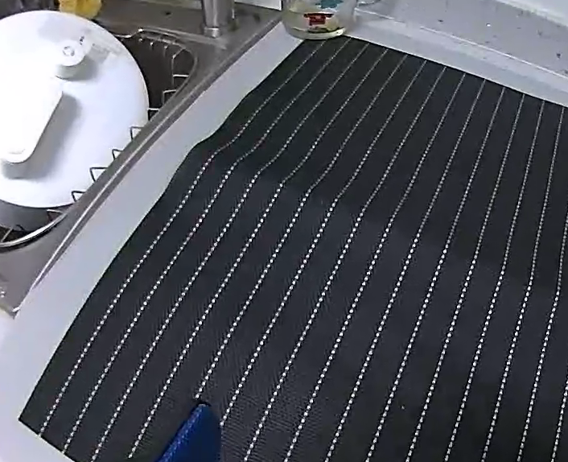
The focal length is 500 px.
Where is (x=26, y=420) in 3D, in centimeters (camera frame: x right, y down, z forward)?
(-16.9, 10.8, 26.4)

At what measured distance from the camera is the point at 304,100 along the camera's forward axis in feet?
1.37

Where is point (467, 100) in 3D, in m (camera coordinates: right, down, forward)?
(0.159, -0.121, 0.415)

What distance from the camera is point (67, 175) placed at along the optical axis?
409mm

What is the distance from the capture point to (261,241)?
33.0 cm

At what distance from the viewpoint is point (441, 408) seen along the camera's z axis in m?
0.26

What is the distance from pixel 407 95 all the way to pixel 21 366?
0.37 metres

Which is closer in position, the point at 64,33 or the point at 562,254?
the point at 562,254

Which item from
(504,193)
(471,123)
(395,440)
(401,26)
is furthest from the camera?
(401,26)

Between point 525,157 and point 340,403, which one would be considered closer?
point 340,403

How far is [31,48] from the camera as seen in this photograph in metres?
0.42

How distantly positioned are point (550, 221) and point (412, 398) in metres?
0.18

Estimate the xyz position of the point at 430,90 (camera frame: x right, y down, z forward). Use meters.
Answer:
(0.127, -0.129, 0.424)

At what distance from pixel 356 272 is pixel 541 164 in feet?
0.62

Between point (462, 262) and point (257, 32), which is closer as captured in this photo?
point (462, 262)

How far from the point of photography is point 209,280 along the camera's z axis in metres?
0.32

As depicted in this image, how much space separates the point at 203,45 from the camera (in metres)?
0.49

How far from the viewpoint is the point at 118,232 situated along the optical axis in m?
0.34

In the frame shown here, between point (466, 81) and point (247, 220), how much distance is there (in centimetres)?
25.2

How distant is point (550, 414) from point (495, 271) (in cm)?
10.3

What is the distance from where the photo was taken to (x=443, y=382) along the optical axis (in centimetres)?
26.4

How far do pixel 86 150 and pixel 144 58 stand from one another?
0.14 metres

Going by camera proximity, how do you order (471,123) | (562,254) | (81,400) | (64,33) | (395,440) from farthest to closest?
(64,33)
(471,123)
(562,254)
(81,400)
(395,440)
